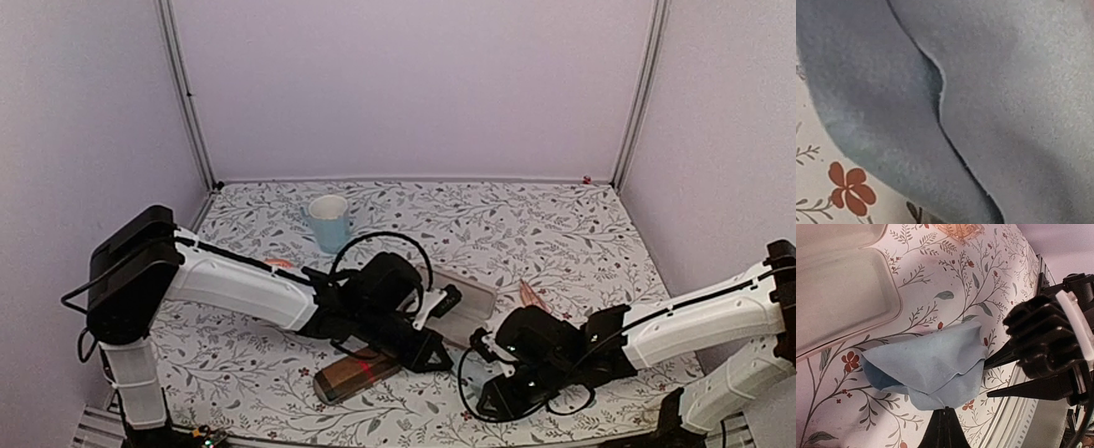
Input: Which object lies further away from the lens, the surface at [898, 205] or the cloth at [971, 27]?
Output: surface at [898, 205]
Input: How far back from the lens is the surface at [941, 28]? Give it in centimeters. Round it.
Output: 9
Input: Could you check if the surface at [803, 209] is closer to the camera than 21 centimetres? Return a boolean.
Output: true
Input: Camera distance of the surface at [1040, 221]? Give it in centimeters. Round it.
Output: 10
Input: I'd like the distance from the camera to the surface at [934, 184]. Give it in centimeters. Round it.
Output: 9
